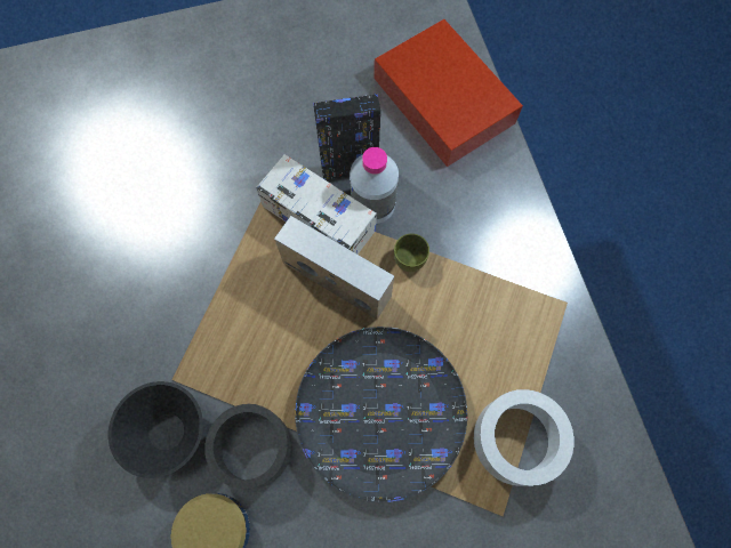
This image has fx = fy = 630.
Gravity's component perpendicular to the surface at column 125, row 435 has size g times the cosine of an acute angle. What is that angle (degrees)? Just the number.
55
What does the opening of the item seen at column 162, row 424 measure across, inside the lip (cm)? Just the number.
10.3
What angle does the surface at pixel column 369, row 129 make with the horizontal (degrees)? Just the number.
90
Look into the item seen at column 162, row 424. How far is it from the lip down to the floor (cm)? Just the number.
4.3
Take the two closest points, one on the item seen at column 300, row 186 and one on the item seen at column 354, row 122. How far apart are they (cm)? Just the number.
2.2
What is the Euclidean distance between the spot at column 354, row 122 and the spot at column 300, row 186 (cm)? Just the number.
11.4
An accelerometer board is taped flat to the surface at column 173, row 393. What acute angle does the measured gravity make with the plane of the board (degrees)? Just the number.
35
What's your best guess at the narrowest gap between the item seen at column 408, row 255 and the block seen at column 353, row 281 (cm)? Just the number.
3.8
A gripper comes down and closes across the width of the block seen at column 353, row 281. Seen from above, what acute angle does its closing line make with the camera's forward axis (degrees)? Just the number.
32
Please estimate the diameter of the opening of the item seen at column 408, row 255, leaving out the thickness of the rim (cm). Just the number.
4.3
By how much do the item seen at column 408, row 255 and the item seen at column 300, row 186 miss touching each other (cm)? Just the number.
3.8
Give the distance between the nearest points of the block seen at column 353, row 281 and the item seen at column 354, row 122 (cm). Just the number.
10.1
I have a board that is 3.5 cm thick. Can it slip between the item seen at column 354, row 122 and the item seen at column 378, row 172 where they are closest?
No.
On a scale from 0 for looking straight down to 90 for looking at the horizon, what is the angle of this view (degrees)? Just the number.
19
